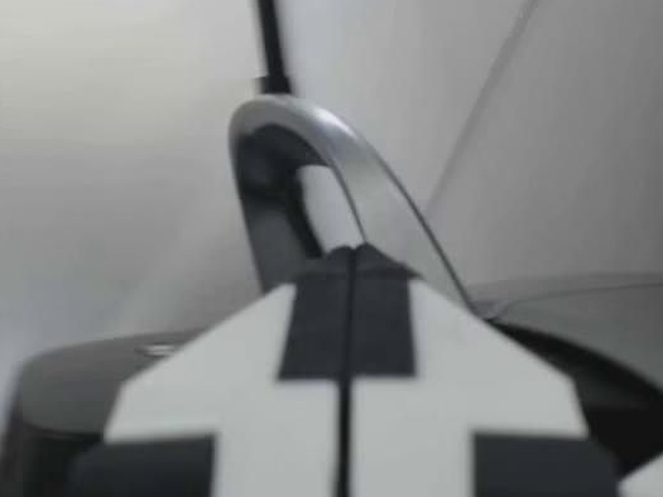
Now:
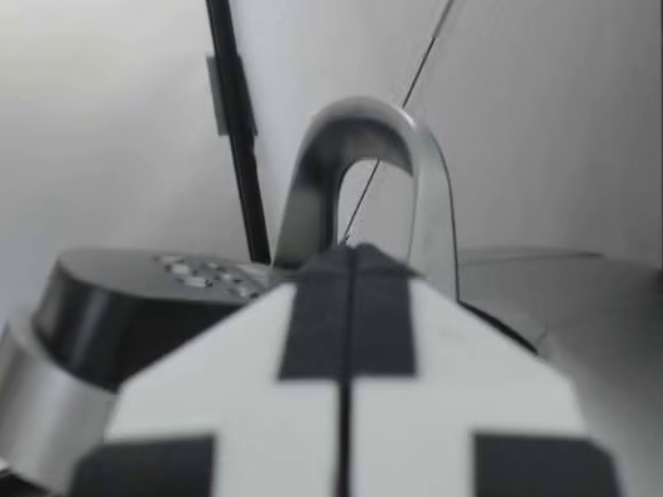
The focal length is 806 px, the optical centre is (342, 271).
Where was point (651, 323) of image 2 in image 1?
out of view
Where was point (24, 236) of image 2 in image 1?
[51, 275]
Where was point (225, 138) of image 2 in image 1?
hidden
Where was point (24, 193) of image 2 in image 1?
[50, 230]
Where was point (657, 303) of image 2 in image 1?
out of view
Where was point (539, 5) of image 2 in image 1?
out of view
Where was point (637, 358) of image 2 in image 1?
out of view
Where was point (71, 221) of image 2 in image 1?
[99, 258]
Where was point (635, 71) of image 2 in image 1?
out of view
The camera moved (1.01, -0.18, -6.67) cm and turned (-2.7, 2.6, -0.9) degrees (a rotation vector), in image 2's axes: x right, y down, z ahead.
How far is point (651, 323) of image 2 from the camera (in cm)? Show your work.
In image 1: out of view, so can't triangulate
Estimated depth ≈ 30.3 cm
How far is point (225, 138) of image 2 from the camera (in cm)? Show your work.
In image 1: hidden, so can't triangulate
Estimated depth ≈ 84.3 cm
